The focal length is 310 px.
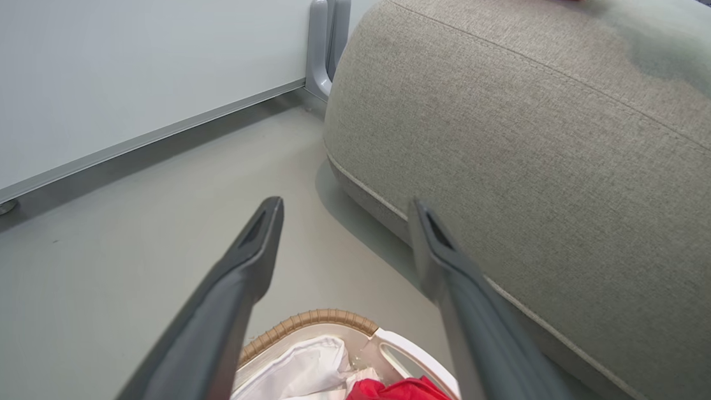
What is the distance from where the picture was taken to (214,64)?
46.8 cm

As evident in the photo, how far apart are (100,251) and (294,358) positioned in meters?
0.32

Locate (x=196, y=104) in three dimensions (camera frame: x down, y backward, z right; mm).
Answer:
(-157, -484, -260)

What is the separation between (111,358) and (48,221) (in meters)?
0.23

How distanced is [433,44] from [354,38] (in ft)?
0.34

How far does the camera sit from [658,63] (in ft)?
0.82

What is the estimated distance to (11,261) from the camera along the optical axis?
350 millimetres

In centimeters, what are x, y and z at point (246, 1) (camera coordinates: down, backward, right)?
(-30.4, -44.7, -16.6)

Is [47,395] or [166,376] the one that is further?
[47,395]

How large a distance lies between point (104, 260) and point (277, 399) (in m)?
0.30

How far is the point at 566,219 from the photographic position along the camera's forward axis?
0.27 m

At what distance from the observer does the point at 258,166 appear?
55.1 centimetres

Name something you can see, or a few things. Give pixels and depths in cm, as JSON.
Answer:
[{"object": "metal post", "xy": [326, 36], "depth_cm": 61.7}]

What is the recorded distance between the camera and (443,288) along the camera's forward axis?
0.255 ft

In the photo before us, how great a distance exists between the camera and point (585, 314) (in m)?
0.29

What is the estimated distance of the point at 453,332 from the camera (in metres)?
0.07

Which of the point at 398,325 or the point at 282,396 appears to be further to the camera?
the point at 398,325

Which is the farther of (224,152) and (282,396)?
(224,152)
